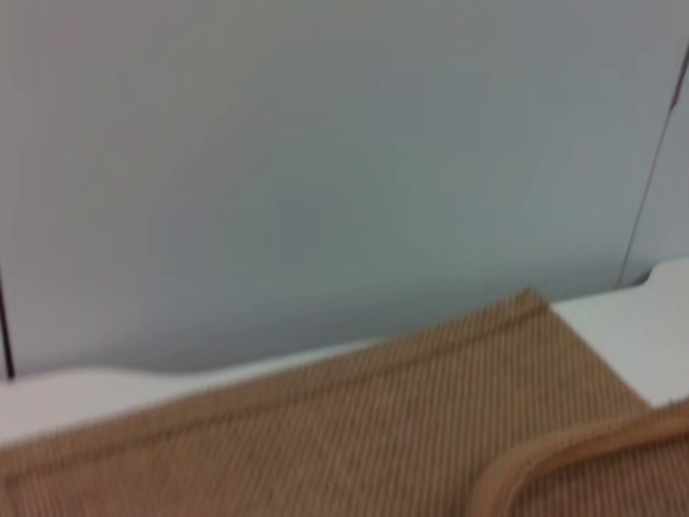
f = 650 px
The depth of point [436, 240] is 389 mm.
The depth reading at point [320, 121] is 328 mm.
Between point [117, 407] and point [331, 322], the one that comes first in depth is point [117, 407].
